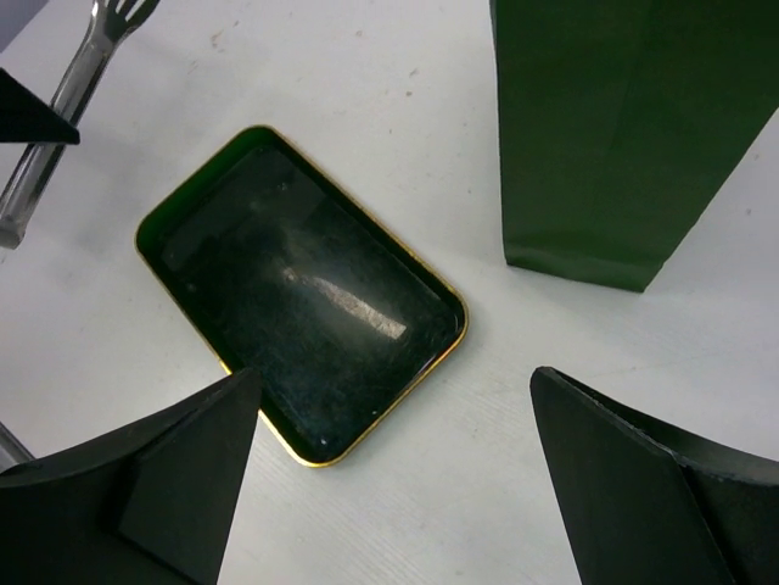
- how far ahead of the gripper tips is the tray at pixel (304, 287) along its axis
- 208 millimeters
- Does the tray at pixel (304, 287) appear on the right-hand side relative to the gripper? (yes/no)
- no
